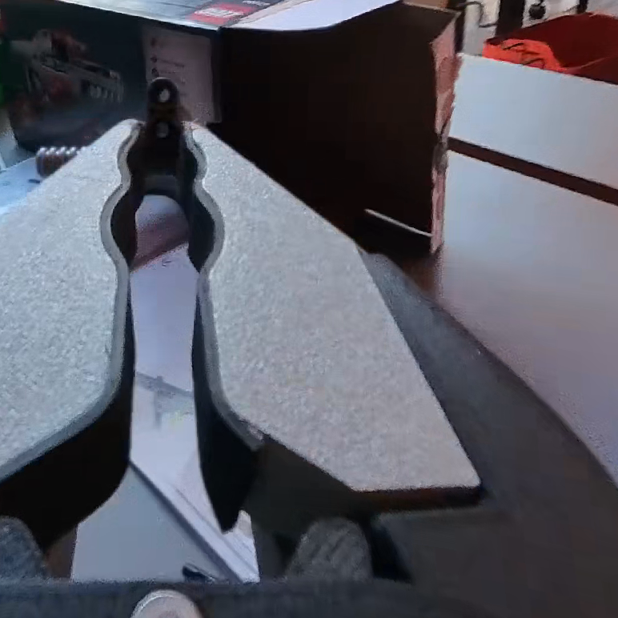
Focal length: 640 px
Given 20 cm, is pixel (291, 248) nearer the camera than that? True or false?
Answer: true
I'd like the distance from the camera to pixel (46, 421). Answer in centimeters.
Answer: around 6.9 cm
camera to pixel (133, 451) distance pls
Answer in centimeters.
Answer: around 29.0 cm
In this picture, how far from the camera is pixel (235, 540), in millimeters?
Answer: around 263 mm
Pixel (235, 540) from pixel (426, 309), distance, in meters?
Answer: around 0.196 m
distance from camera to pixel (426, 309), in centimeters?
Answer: around 9.3 cm
